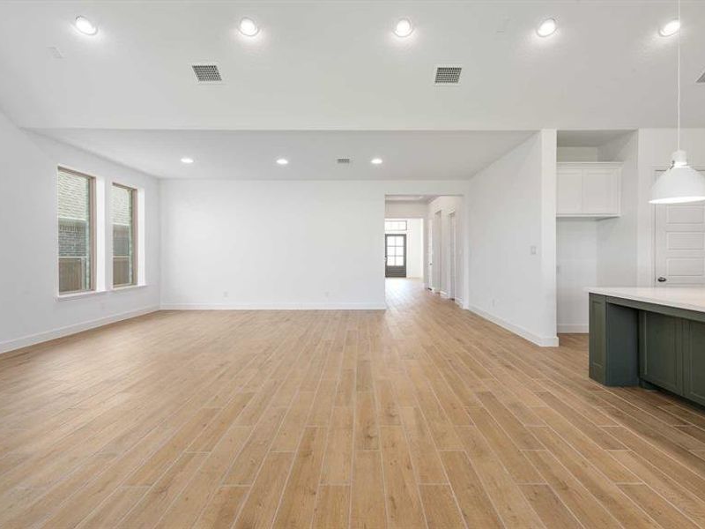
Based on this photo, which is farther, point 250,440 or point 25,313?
point 25,313

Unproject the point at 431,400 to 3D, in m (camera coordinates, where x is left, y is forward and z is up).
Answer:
(-0.64, 2.95, -1.09)

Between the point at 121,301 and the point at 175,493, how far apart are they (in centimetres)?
591

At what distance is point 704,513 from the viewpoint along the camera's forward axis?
1.60 metres

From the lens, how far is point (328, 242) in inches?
315

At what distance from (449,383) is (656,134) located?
14.6 ft

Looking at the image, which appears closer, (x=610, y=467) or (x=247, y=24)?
(x=610, y=467)

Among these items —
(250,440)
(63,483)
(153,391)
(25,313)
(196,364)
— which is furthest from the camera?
(25,313)

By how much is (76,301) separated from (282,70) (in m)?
4.63

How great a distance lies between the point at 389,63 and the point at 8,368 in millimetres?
5055

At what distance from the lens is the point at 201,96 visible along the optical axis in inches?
172

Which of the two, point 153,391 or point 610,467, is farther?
point 153,391

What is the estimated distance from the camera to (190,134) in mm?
5026

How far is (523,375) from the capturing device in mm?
3583

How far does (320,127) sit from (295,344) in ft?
9.24

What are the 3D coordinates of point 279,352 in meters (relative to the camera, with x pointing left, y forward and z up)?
(0.88, 4.51, -1.07)

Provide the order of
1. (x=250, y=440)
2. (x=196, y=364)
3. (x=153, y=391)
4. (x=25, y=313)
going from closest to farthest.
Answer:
(x=250, y=440) → (x=153, y=391) → (x=196, y=364) → (x=25, y=313)

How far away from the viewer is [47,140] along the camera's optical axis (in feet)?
16.9

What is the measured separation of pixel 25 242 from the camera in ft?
15.8

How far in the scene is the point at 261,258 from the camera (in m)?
8.01

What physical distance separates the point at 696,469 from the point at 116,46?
18.7ft

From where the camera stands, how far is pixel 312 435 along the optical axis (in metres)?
2.40

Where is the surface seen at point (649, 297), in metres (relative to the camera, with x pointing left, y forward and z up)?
(-2.28, 2.78, -0.25)
